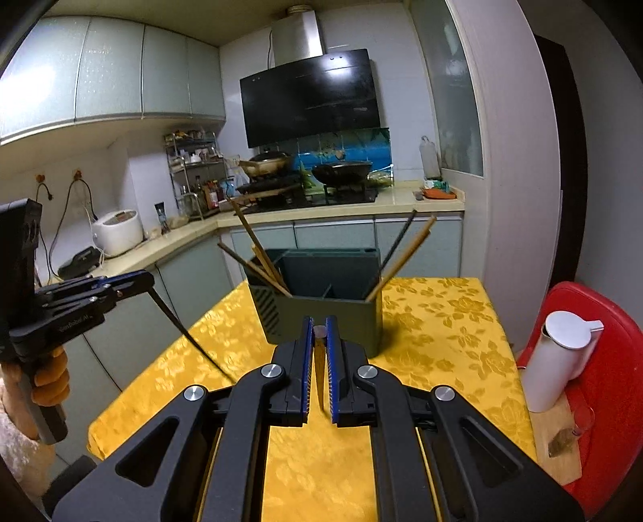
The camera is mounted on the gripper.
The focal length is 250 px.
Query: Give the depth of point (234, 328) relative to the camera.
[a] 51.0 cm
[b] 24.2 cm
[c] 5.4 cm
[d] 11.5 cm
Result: a
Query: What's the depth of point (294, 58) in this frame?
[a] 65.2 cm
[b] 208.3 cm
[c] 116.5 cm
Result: c
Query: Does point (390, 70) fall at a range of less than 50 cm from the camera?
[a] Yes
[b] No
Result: b
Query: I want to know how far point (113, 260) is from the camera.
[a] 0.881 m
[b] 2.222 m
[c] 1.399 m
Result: a
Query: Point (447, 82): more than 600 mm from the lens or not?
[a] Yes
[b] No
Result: a
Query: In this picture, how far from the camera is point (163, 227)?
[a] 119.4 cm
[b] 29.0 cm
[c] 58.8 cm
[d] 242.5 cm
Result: a
